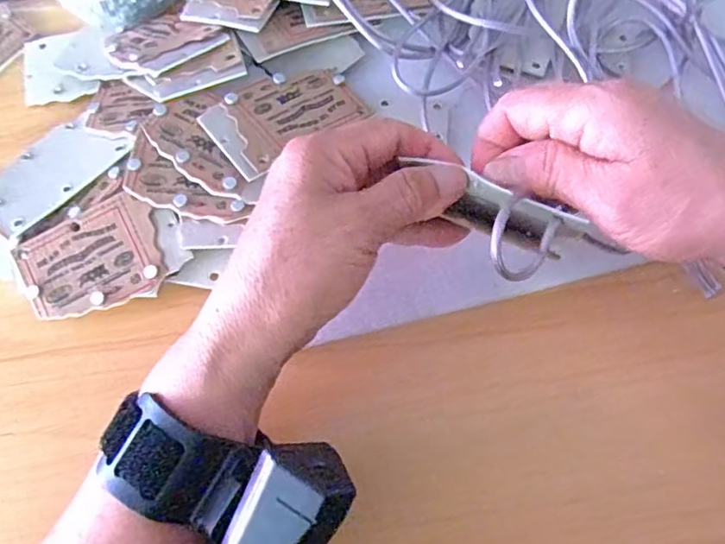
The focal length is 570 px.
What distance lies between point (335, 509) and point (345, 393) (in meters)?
0.09

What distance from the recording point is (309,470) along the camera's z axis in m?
0.20

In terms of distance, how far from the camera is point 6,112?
14.38 inches

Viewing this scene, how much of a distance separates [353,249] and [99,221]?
0.16 m

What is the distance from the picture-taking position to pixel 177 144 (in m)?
0.31

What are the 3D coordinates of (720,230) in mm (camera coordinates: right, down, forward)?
(127, -15, 204)

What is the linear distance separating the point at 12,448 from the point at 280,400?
0.14 m

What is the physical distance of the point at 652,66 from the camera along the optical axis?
33.3 cm

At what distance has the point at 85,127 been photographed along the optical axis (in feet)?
1.11

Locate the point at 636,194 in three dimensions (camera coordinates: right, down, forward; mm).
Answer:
(100, -28, 210)

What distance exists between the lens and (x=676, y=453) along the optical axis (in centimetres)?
27.8

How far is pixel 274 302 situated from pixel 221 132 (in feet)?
0.44

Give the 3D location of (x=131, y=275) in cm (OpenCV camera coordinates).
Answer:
(-12.0, 0.2, 29.8)

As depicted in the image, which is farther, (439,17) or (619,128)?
(439,17)

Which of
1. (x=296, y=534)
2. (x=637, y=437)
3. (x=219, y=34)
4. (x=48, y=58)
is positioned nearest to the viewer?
(x=296, y=534)

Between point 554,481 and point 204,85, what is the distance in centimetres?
27.6

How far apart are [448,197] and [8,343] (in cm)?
24.8

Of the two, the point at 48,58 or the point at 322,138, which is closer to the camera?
the point at 322,138

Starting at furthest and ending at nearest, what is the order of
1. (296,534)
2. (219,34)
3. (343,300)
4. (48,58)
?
(48,58) → (219,34) → (343,300) → (296,534)

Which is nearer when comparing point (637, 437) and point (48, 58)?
point (637, 437)

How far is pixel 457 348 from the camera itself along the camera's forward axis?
29.3cm

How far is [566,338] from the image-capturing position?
11.64 inches

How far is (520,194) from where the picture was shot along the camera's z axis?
239 millimetres
